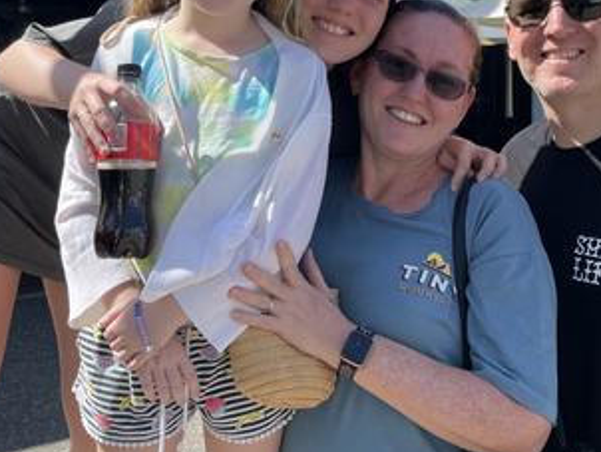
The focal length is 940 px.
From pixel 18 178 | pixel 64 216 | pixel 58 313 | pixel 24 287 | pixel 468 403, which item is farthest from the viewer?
pixel 24 287

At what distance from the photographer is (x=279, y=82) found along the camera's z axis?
1682 mm

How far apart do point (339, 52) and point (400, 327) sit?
1.94 ft

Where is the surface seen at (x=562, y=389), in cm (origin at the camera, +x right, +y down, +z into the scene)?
(45, 28, 163)

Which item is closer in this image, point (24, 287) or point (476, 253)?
point (476, 253)

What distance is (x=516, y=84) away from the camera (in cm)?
1473

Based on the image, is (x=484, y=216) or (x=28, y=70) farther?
(x=28, y=70)

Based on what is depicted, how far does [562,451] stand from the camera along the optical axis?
1.56m

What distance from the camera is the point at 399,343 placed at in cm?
151

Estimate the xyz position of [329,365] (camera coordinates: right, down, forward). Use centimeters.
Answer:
(5, 22, 153)

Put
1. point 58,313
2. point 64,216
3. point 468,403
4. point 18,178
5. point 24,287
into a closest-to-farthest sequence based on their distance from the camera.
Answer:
point 468,403
point 64,216
point 18,178
point 58,313
point 24,287

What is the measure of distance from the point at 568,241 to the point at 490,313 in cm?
26

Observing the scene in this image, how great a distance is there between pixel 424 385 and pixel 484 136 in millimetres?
13275

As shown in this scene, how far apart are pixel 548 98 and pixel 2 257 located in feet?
3.94

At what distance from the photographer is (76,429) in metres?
2.39

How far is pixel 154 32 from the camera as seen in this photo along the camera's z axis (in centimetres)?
180

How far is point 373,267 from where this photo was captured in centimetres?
158

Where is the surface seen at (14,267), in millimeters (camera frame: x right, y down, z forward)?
(-629, 89, 2125)

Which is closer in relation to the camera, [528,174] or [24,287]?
[528,174]

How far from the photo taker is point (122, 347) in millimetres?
1619

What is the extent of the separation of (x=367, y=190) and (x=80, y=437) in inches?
43.0

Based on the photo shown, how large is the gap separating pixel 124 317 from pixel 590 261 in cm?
79

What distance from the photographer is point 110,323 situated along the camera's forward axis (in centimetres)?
162
